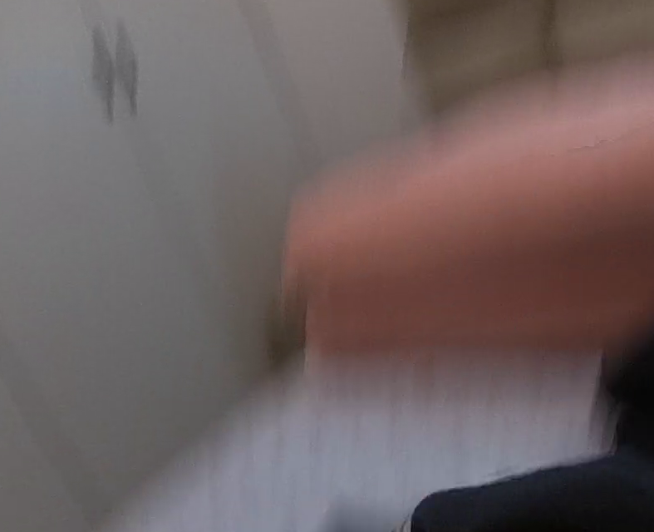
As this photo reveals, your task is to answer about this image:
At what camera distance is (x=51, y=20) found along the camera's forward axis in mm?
1207

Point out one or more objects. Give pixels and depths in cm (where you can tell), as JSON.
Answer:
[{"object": "white sheet", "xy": [352, 449], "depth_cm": 46.9}, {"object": "hoodie", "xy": [568, 524]}, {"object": "pink pillows", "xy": [585, 233], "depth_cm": 41.3}]

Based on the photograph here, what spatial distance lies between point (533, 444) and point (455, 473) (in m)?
0.056

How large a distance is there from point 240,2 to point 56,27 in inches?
20.06

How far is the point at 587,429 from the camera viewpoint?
366 millimetres

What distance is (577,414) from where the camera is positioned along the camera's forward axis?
387 mm

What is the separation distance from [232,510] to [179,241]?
99.5cm

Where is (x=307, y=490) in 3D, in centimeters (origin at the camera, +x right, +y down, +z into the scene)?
(-1.7, 16.5, 43.9)

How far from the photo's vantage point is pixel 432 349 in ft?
1.777

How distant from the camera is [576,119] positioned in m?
0.425

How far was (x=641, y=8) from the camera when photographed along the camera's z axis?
2.623 feet

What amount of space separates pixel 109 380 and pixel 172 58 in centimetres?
74.7

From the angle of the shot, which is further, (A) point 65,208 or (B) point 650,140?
(A) point 65,208

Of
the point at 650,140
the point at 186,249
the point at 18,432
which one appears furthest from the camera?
the point at 186,249

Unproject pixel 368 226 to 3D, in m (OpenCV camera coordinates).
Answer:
(0.035, -0.034, 0.530)

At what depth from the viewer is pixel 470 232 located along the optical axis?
47.2cm

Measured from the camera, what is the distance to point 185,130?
141.6 cm

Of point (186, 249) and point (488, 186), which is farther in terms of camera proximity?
point (186, 249)
